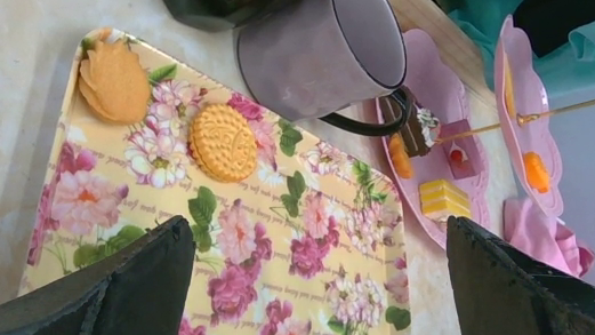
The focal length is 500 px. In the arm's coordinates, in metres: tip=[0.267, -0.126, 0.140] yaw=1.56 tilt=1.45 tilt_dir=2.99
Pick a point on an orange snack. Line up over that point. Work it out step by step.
Orange snack: at (537, 176)
Going straight down, the gripper lands at: (105, 295)
Offset right in the image ≈ 0.330 m
Offset up in the image ≈ 0.158 m
Image right, in the arm's axes = (cos(yaw), sin(yaw)) = (cos(1.56), sin(1.56)) = (0.011, 1.000)
Image up, in the arm's axes = (-sin(yaw), cos(yaw)) = (-1.000, 0.011)
Move = offset right * image right + offset up * image up = 0.330 * (0.011, 1.000) + 0.158 * (-1.000, 0.011) = (-0.154, 0.332) m
Target = tip + move = (0.267, -0.126) + (-0.154, 0.332) = (0.113, 0.206) m
Distance to move = sqrt((-0.154)^2 + 0.332^2) = 0.366 m
Lined up already (within 0.02 m)? 0.366 >= 0.02, so no
